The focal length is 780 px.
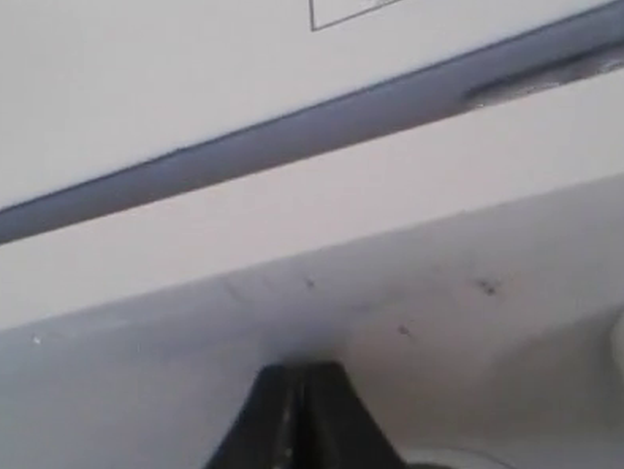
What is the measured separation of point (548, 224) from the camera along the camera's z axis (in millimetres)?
105

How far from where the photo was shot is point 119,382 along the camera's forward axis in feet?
0.42

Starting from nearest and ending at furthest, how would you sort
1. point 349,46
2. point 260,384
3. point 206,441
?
point 260,384
point 206,441
point 349,46

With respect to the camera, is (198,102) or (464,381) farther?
(198,102)

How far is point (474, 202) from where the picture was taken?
0.10 meters

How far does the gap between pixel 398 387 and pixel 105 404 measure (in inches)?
1.95

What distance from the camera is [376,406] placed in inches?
5.20

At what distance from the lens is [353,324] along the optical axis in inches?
4.65

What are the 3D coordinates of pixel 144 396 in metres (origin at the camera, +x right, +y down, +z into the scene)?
(-0.028, 0.027, 0.131)

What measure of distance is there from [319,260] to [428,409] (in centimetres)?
3.9

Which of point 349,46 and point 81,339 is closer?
point 81,339

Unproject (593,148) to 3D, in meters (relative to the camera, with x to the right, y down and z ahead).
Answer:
(0.037, -0.011, 0.104)

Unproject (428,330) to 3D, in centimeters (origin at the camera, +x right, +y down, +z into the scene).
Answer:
(1.8, 1.5, 11.9)

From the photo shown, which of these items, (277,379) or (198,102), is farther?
(198,102)

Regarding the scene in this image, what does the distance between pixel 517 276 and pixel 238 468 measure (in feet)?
0.16

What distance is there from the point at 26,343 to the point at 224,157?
0.06m

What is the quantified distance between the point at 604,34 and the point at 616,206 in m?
0.05

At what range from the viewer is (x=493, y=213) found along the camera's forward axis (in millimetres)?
103

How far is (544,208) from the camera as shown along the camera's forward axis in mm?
103

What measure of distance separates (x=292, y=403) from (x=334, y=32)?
3.95 inches

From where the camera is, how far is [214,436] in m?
0.14

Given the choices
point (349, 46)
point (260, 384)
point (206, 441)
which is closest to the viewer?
point (260, 384)

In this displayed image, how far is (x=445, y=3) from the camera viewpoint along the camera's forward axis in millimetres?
166
